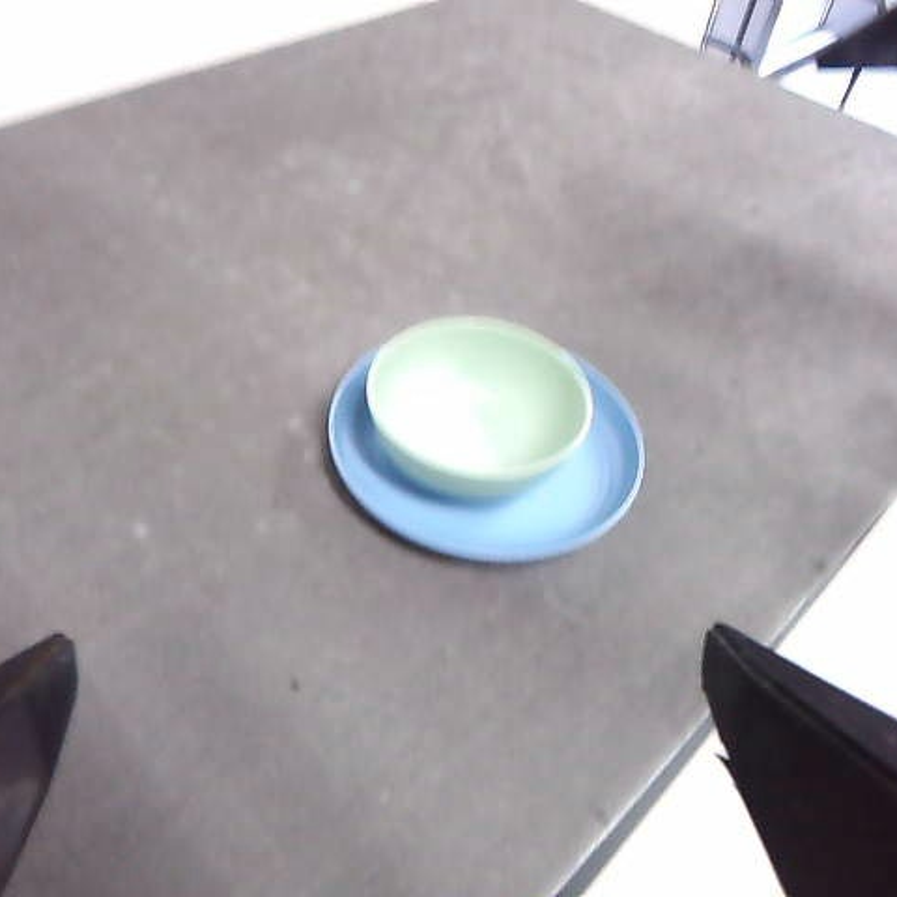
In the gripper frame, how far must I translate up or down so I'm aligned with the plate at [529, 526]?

15.1 centimeters down

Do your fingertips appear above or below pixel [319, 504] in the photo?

below

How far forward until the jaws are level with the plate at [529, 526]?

35.7 centimeters

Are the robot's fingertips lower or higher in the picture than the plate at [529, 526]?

lower

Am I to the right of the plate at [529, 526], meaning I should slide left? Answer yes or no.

no

